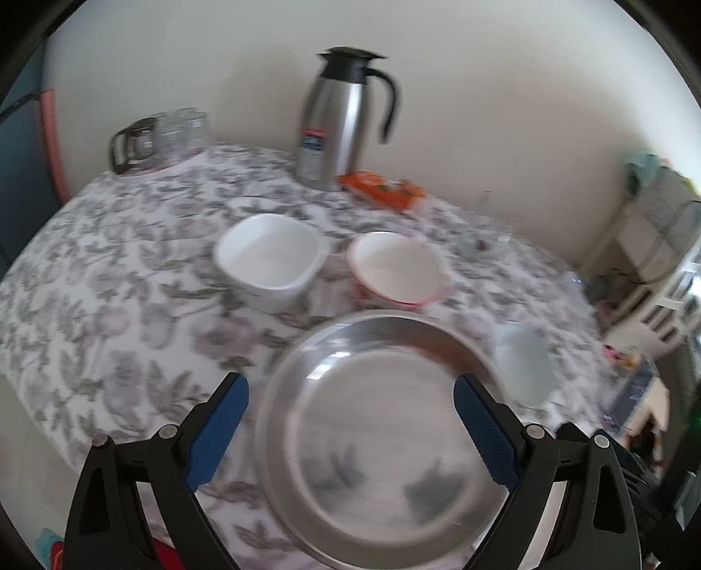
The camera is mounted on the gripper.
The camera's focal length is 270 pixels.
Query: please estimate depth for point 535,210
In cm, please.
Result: 53 cm
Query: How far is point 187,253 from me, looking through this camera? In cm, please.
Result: 32 cm
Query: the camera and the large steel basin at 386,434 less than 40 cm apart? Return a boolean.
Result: true
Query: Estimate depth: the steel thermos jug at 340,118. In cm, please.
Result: 37 cm
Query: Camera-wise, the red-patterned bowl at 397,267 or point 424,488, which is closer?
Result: point 424,488
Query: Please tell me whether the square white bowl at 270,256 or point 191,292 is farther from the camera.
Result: the square white bowl at 270,256
